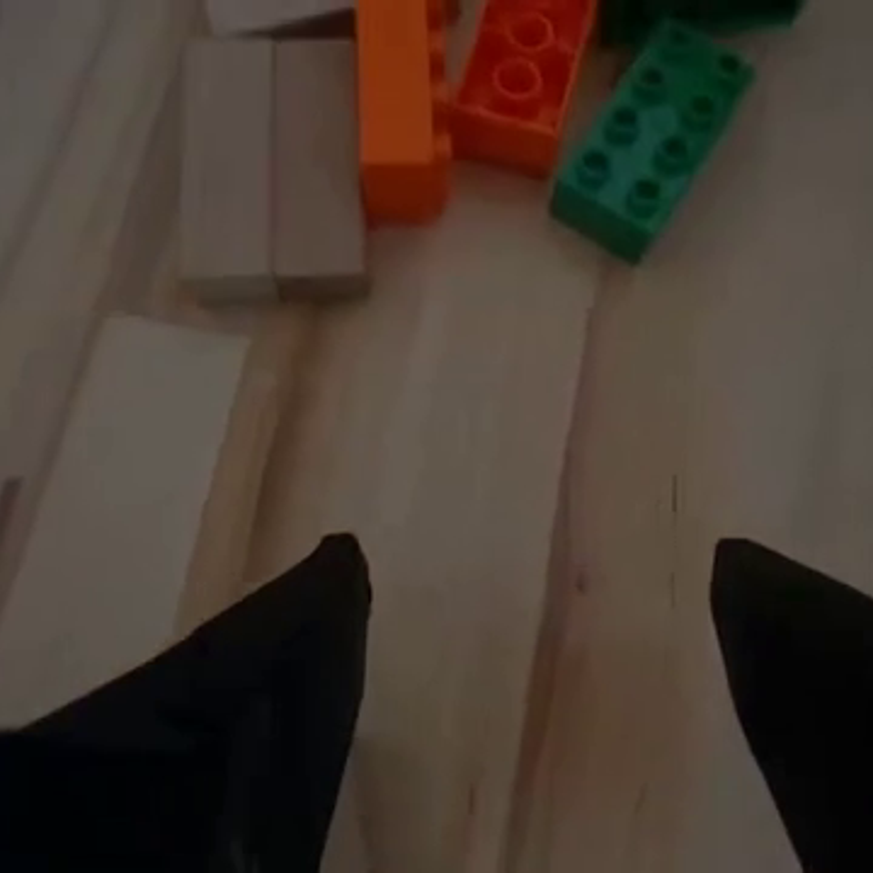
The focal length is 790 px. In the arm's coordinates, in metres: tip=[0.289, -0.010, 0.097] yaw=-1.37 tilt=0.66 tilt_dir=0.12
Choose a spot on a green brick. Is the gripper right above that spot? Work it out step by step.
Green brick: pixel (624, 180)
Going straight down, the gripper lands at: (499, 635)
Offset right in the picture ≈ 0.034 m
Offset up in the picture ≈ 0.122 m
Picture right, in the arm's axes = (cos(yaw), sin(yaw)) = (cos(-1.37), sin(-1.37)) = (0.199, -0.980)
Picture up, in the arm's axes = (-sin(yaw), cos(yaw)) = (0.980, 0.199)
Move = offset right × picture right + offset up × picture up = 0.034 × (0.199, -0.980) + 0.122 × (0.980, 0.199) = (0.126, -0.009) m
Target = tip + move = (0.289, -0.010) + (0.126, -0.009) = (0.415, -0.019) m
Length of the move = √(0.126² + (-0.009)²) = 0.126 m
Lined up (within 0.02 m)? 0.126 ≥ 0.02, so no
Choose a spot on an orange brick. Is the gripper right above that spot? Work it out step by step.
Orange brick: pixel (403, 44)
Going straight down, the gripper lands at: (499, 635)
Offset right in the picture ≈ -0.028 m
Offset up in the picture ≈ 0.153 m
Picture right, in the arm's axes = (cos(yaw), sin(yaw)) = (cos(-1.37), sin(-1.37)) = (0.199, -0.980)
Picture up, in the arm's axes = (-sin(yaw), cos(yaw)) = (0.980, 0.199)
Move = offset right × picture right + offset up × picture up = -0.028 × (0.199, -0.980) + 0.153 × (0.980, 0.199) = (0.144, 0.058) m
Target = tip + move = (0.289, -0.010) + (0.144, 0.058) = (0.433, 0.048) m
Length of the move = √(0.144² + 0.058²) = 0.155 m
Lined up (within 0.02 m)? 0.155 ≥ 0.02, so no
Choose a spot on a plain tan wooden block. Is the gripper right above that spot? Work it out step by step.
Plain tan wooden block: pixel (229, 64)
Going straight down, the gripper lands at: (499, 635)
Offset right in the picture ≈ -0.080 m
Offset up in the picture ≈ 0.160 m
Picture right, in the arm's axes = (cos(yaw), sin(yaw)) = (cos(-1.37), sin(-1.37)) = (0.199, -0.980)
Picture up, in the arm's axes = (-sin(yaw), cos(yaw)) = (0.980, 0.199)
Move = offset right × picture right + offset up × picture up = -0.080 × (0.199, -0.980) + 0.160 × (0.980, 0.199) = (0.141, 0.110) m
Target = tip + move = (0.289, -0.010) + (0.141, 0.110) = (0.430, 0.100) m
Length of the move = √(0.141² + 0.110²) = 0.179 m
Lined up (within 0.02 m)? 0.179 ≥ 0.02, so no
